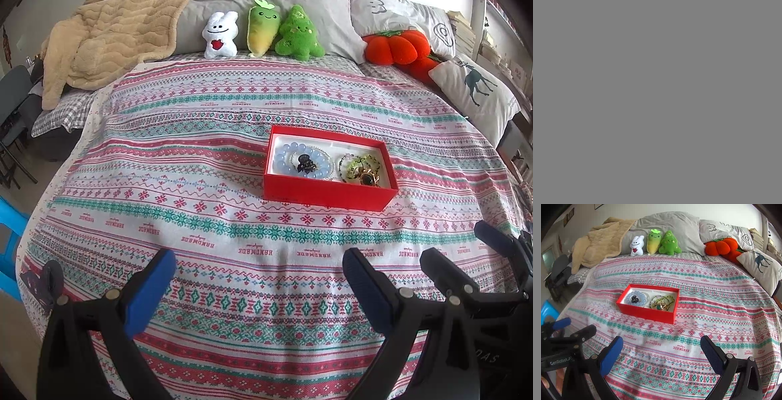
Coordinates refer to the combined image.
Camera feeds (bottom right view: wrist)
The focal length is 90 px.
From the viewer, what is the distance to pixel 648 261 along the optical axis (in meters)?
0.46

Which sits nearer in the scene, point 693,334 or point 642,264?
point 693,334

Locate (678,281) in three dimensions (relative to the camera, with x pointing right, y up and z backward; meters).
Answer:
(0.069, 0.123, -0.376)

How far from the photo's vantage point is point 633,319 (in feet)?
0.91

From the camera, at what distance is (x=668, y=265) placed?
42.6 cm

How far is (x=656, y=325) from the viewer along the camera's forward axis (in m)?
0.26

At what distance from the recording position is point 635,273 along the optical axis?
446 mm

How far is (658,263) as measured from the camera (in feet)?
1.44

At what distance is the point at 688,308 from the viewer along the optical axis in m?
0.29

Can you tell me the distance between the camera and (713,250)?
53.9 centimetres

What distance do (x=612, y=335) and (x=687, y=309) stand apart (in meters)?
0.24

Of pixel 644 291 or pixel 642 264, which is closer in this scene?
pixel 644 291

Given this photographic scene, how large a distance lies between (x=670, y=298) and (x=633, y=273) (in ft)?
0.96

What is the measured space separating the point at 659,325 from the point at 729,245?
77.3 centimetres

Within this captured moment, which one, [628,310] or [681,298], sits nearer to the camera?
[628,310]

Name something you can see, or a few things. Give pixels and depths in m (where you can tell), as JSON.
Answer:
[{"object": "green beaded string", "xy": [669, 298]}, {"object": "dark stone", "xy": [658, 306], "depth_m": 0.238}, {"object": "red box", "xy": [646, 314], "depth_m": 0.255}, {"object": "pale blue bead bracelet", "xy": [637, 296]}]

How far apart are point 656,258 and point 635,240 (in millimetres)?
312

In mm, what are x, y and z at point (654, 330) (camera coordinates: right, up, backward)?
(-20, -54, -245)
